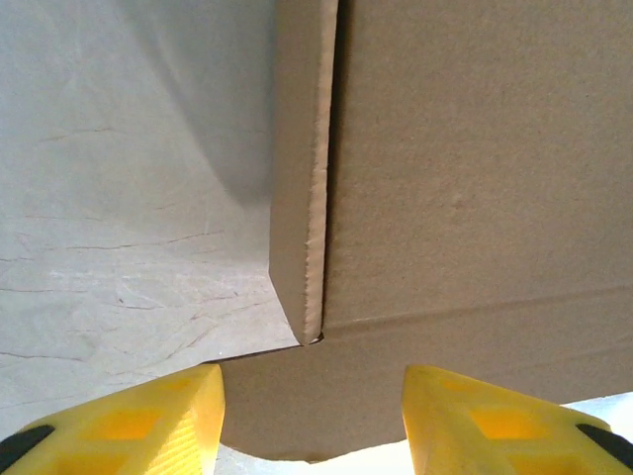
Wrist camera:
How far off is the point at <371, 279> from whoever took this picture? Somewhere near 8.6 cm.
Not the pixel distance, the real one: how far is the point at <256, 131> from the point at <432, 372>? Looks like 8.1 cm.
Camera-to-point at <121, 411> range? Depth: 7.0 cm.
